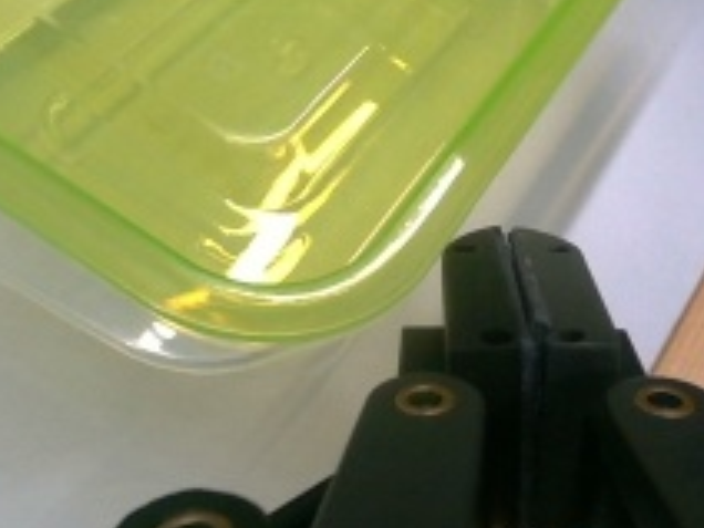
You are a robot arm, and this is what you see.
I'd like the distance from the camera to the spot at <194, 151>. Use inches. Approx. 6.2 in.
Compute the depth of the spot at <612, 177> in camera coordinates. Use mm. Approx. 167 mm.
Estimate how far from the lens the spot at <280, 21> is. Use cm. Approx. 17.7 cm.
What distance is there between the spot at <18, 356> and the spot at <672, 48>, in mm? Approx. 175 mm.
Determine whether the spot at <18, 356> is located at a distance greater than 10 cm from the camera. Yes.
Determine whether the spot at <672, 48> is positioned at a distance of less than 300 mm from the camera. Yes.
